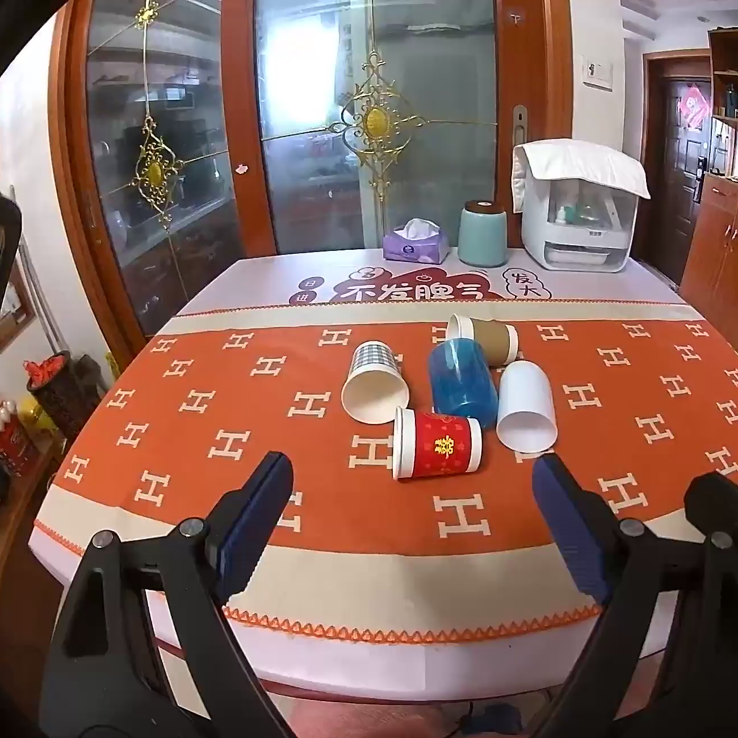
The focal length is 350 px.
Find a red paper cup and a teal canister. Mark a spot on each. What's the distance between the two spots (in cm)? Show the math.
Red paper cup: at (434, 444), depth ~ 30.4 cm
Teal canister: at (484, 223), depth ~ 70.4 cm
Difference across the image ~ 38.7 cm
Depth difference = 70.4 - 30.4 = 40.0 cm
Total distance = sqrt(difference across the image**2 + depth difference**2) = sqrt(38.7**2 + 40.0**2) = 55.7 cm
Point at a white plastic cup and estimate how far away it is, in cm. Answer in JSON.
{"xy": [525, 426], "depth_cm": 34.0}
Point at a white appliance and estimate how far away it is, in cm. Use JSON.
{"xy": [575, 193], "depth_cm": 66.0}
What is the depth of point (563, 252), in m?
0.722
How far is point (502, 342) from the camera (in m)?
0.443
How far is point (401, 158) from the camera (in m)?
0.784
